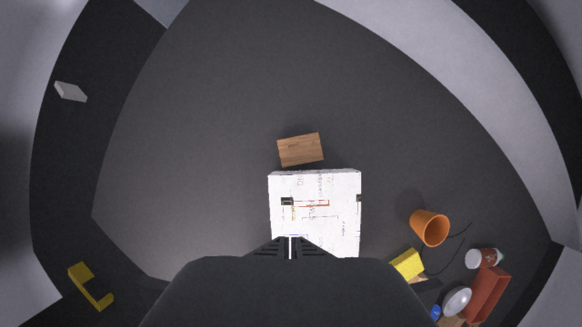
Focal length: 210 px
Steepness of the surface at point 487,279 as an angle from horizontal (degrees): 90
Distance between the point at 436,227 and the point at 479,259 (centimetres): 24.1
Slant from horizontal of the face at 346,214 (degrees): 0
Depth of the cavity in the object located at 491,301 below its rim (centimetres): 9.0
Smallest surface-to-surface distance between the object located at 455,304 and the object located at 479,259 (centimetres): 6.8
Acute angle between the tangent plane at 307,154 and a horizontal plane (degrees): 0
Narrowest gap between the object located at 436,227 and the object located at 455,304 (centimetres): 27.7
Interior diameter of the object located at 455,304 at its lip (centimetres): 11.7
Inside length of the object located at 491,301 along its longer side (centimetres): 19.2
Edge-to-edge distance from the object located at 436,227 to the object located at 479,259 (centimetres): 22.5
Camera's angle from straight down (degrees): 5
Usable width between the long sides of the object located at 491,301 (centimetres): 9.7
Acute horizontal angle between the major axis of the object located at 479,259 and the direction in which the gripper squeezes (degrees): 10
